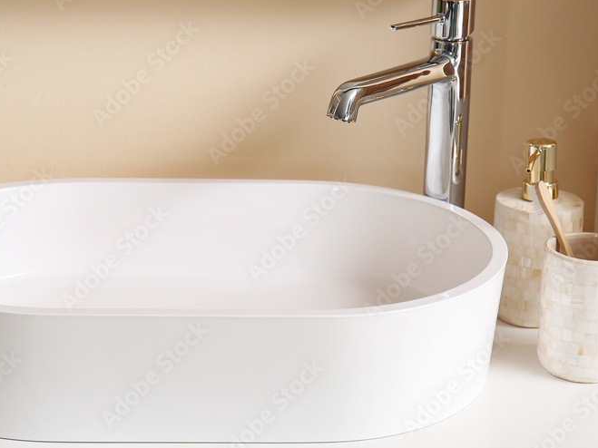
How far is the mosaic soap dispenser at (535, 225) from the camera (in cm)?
96.4
